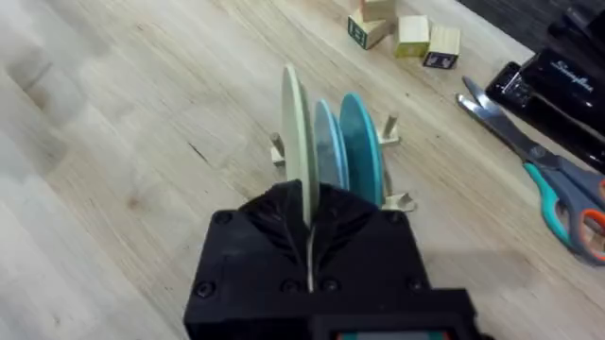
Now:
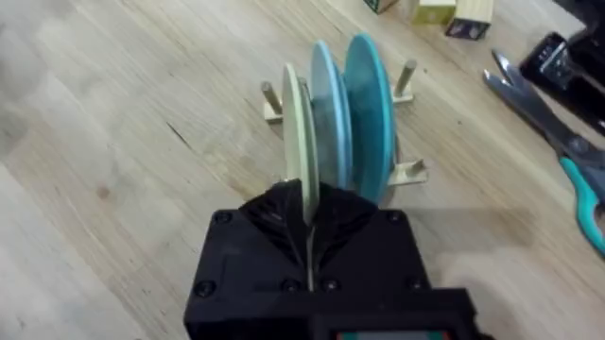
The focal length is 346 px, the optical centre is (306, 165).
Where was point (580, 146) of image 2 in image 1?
[539, 152]
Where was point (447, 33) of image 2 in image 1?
[424, 64]
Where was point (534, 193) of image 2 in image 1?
[505, 194]
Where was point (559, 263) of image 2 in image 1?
[530, 254]
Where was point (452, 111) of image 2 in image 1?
[431, 128]
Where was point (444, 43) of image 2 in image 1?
[422, 72]
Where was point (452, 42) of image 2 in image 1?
[428, 70]
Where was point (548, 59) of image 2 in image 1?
[509, 83]
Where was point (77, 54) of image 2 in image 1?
[112, 87]
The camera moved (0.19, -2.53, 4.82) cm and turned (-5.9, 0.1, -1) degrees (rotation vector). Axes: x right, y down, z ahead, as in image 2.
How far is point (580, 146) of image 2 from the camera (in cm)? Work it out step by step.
Match in image 1: (539, 152)
Lens distortion: small
Corrected for the turn = (539, 152) rotated by (5.9, -0.1, 1) degrees = (541, 120)
Disparity in x = 541 - 580 = -39 px
Pixels from centre = 541 - 306 = 235 px
Depth = (focal length * move right - pixels from centre * move ahead) / disparity = (346 * 0.19 - 235 * 4.82) / (-39) = (65.74 - 1132.7) / (-39) = -1066.96 / (-39) = 27.4 cm
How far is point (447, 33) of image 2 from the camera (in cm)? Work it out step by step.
Match in image 1: (424, 64)
Lens distortion: small
Corrected for the turn = (424, 64) rotated by (5.9, -0.1, 1) degrees = (430, 26)
Disparity in x = 430 - 447 = -17 px
Pixels from centre = 430 - 306 = 124 px
Depth = (focal length * move right - pixels from centre * move ahead) / disparity = (346 * 0.19 - 124 * 4.82) / (-17) = (65.74 - 597.68) / (-17) = -531.94 / (-17) = 31.3 cm
